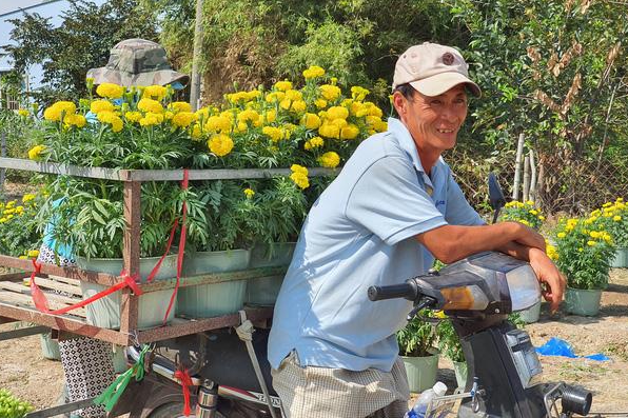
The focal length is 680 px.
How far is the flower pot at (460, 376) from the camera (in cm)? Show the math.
Opposite edges: (459, 361), (463, 390)
True span ≈ 17.2 cm
Apparent span = √((463 - 459)² + (390 - 361)²) = 29 px
Distance = focal length · true span / apparent span = 680 · 17.2 / 29 = 403.3 cm
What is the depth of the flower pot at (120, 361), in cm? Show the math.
Opposite edges: (119, 345), (119, 373)
True span ≈ 17.6 cm
Apparent span = 373 - 345 = 28 px
Distance = focal length · true span / apparent span = 680 · 17.6 / 28 = 427.4 cm
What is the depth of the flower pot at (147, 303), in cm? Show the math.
Opposite edges: (81, 291), (174, 291)
True span ≈ 27.4 cm
Apparent span = 174 - 81 = 93 px
Distance = focal length · true span / apparent span = 680 · 27.4 / 93 = 200.3 cm
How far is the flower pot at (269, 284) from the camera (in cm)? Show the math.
Opposite edges: (276, 244), (268, 306)
True span ≈ 21.2 cm
Apparent span = √((276 - 268)² + (306 - 244)²) = 63 px
Distance = focal length · true span / apparent span = 680 · 21.2 / 63 = 228.8 cm
